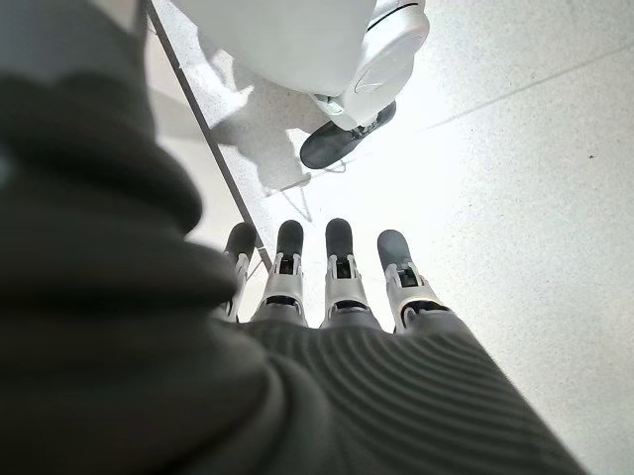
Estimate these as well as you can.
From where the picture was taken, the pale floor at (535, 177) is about 18.7 inches away.
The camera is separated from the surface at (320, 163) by 20.3 inches.
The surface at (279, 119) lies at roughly 20.1 inches from the camera.
